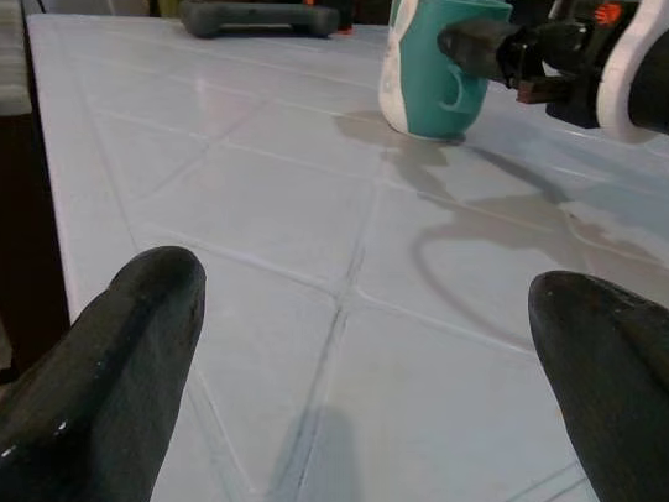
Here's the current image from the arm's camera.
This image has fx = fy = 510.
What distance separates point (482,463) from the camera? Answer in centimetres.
15.3 centimetres
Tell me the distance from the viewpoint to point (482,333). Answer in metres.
0.205 metres
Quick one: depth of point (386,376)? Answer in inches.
7.0 inches
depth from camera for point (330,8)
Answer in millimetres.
672 millimetres
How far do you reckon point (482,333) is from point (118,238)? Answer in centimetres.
16.6 centimetres
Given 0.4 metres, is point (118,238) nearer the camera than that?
yep
